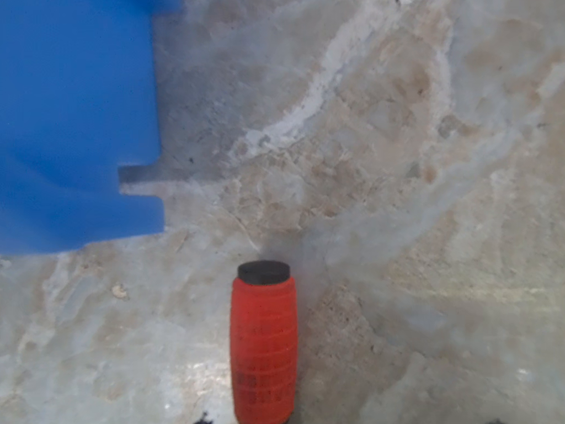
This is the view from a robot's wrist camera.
what is distance of point 182,400 to the camera
[A] 0.13 meters
[B] 0.24 meters
[C] 0.07 meters
[D] 0.04 meters
[A] 0.13 meters
Under 0.27 meters from the camera, point 167,412?
[A] Yes
[B] No
[A] Yes
What's the camera's distance to point 166,258?
[A] 0.06 meters
[B] 0.13 meters
[B] 0.13 meters
Point 124,98 — depth?
[A] 0.06 meters
[B] 0.11 meters
[B] 0.11 meters
Could you estimate how far point 127,72 is from the camera?
[A] 0.11 meters
[B] 0.19 meters
[A] 0.11 meters
depth of point 305,194
[A] 0.19 meters
[B] 0.11 meters
[C] 0.34 meters
[B] 0.11 meters
How far is point 305,194 away from point 167,412?
[A] 0.08 meters
[B] 0.15 meters
[C] 0.05 meters
[A] 0.08 meters
